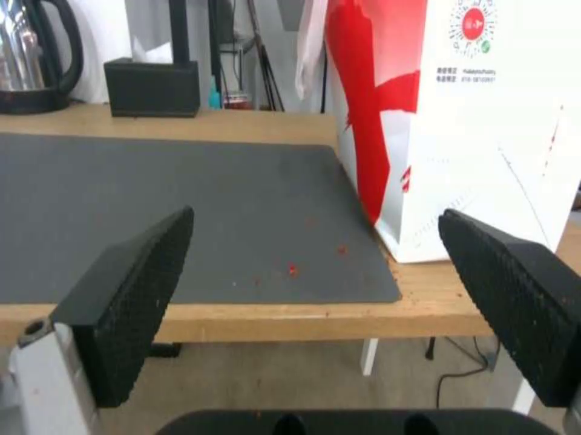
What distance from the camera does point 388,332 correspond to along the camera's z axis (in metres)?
0.262

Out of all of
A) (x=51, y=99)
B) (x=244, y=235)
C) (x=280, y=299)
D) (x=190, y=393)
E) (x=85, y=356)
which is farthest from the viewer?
(x=190, y=393)

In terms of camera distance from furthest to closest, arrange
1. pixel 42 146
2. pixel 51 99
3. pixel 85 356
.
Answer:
pixel 51 99, pixel 42 146, pixel 85 356

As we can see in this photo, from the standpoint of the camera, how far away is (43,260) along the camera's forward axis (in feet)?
1.020

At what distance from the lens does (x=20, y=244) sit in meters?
0.328

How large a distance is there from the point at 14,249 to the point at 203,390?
35.93 inches

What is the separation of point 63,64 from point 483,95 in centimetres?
91.9

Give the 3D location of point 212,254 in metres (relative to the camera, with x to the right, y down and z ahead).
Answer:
(-0.089, 0.033, 0.324)

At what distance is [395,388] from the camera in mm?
1211

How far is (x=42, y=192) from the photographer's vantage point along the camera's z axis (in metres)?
0.415

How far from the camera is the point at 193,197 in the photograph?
43.0 cm

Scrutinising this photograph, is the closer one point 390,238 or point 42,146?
point 390,238

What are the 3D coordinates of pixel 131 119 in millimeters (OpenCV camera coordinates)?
(-395, -175, 707)

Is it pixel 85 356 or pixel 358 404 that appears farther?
pixel 358 404

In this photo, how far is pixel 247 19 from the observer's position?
2383 mm

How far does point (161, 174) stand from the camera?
49.2 centimetres

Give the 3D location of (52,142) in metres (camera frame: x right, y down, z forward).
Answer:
(-0.461, -0.104, 0.552)

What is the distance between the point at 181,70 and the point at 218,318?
59.9 cm

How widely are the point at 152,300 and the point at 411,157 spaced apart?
0.823ft

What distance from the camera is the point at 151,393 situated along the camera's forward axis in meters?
1.067

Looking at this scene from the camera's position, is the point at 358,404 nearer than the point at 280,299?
No

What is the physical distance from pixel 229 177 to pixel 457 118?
340mm
